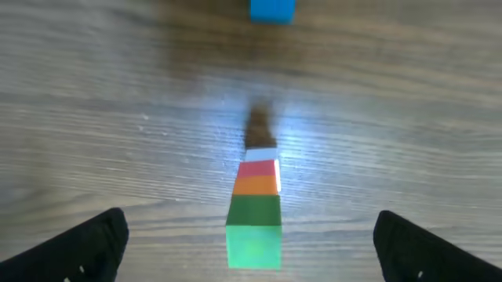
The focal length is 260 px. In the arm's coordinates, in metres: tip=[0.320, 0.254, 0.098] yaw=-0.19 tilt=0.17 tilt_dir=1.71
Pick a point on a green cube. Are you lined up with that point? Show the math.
Green cube: at (253, 241)
Going straight down, the gripper lands at: (260, 133)
Error right in the image: about 0.002 m
Error up in the image: about -0.025 m
Image right, in the arm's axes = (cos(yaw), sin(yaw)) = (cos(-0.19), sin(-0.19)) = (0.982, -0.189)
Image up, in the arm's axes = (-sin(yaw), cos(yaw)) = (0.189, 0.982)
Move = error right * image right + error up * image up = 0.002 * (0.982, -0.189) + (-0.025) * (0.189, 0.982) = (-0.003, -0.025) m
Target = tip + move = (0.320, 0.254) + (-0.003, -0.025) = (0.317, 0.229) m
Distance to move = sqrt((-0.003)^2 + (-0.025)^2) = 0.025 m
Lined up (within 0.02 m)? 0.025 >= 0.02, so no
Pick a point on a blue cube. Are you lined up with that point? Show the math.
Blue cube: at (274, 16)
Going straight down, the gripper lands at: (260, 133)
Error right in the image: about 0.008 m
Error up in the image: about 0.084 m
Image right, in the arm's axes = (cos(yaw), sin(yaw)) = (cos(-0.19), sin(-0.19)) = (0.982, -0.189)
Image up, in the arm's axes = (-sin(yaw), cos(yaw)) = (0.189, 0.982)
Move = error right * image right + error up * image up = 0.008 * (0.982, -0.189) + 0.084 * (0.189, 0.982) = (0.024, 0.081) m
Target = tip + move = (0.320, 0.254) + (0.024, 0.081) = (0.344, 0.335) m
Distance to move = sqrt(0.024^2 + 0.081^2) = 0.084 m
Lined up (within 0.02 m)? 0.084 >= 0.02, so no
